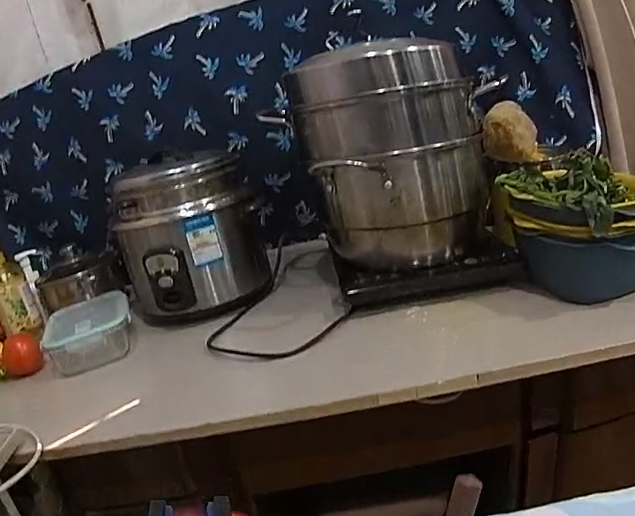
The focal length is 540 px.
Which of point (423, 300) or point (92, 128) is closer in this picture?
point (423, 300)

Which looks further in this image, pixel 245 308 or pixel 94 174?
pixel 94 174

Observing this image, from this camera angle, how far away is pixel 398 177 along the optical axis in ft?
2.473

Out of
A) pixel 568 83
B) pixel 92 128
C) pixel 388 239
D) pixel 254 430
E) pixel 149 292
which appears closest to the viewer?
pixel 254 430

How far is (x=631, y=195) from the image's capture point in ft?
2.136

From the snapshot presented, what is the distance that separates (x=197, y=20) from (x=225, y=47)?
0.262 ft

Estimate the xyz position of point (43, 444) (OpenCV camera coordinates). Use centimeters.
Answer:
(-34.2, 22.9, 59.5)

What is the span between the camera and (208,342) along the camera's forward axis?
78.9 cm

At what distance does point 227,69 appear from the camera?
1.052 metres

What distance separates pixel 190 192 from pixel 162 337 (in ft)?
0.793

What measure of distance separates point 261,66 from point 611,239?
2.363 ft

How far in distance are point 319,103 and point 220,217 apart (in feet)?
0.808

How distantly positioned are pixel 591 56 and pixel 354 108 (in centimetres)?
60.2

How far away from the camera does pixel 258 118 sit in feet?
3.580

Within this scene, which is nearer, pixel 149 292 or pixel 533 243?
pixel 533 243

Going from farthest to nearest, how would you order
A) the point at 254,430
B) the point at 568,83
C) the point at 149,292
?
the point at 568,83 > the point at 149,292 > the point at 254,430

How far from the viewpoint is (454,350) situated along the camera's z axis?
2.141 feet

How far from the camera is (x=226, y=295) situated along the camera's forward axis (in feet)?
2.921

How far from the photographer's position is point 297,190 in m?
1.159

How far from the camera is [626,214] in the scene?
0.640 metres

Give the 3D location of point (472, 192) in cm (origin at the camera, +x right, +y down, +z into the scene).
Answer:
(23.5, -10.5, 80.5)

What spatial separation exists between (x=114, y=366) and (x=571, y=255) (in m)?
0.691

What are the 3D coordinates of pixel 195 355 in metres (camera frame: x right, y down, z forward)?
(-0.176, 0.141, 0.769)
